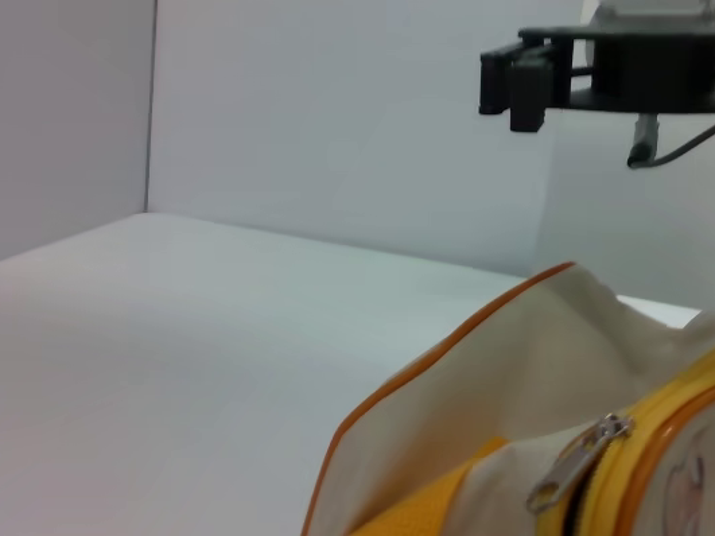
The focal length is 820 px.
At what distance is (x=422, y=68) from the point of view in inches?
29.89

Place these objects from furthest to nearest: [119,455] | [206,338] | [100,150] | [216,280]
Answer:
[100,150] > [216,280] > [206,338] > [119,455]

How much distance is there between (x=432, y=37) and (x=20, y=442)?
20.32 inches

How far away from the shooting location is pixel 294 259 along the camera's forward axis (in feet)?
2.430

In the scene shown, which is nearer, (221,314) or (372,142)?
(221,314)

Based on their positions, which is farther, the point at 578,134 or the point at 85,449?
the point at 578,134

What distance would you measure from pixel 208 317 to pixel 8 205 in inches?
7.34

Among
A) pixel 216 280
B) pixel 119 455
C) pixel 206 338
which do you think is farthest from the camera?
pixel 216 280

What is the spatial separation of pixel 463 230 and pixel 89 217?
34.6cm

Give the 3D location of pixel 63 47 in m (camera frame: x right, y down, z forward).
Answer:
(-0.233, -0.175, 0.663)

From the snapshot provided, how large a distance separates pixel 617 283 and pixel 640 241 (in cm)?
4.6

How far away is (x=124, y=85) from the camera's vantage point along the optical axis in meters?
0.767

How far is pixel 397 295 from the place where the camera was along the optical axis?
0.671m

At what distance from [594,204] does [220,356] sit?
0.437 metres

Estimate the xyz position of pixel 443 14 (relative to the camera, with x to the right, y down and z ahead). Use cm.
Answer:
(7.8, -23.0, 74.3)

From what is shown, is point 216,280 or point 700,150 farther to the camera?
point 700,150

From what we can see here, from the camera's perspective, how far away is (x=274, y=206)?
82.3 centimetres

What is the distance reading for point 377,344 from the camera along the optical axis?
56.3 centimetres

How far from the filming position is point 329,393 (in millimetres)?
478

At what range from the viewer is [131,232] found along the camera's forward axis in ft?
2.500

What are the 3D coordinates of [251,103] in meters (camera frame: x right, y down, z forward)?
(-0.103, -0.161, 0.801)

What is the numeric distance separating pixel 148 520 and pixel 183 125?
1.784 ft

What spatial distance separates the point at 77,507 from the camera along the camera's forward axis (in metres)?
0.346
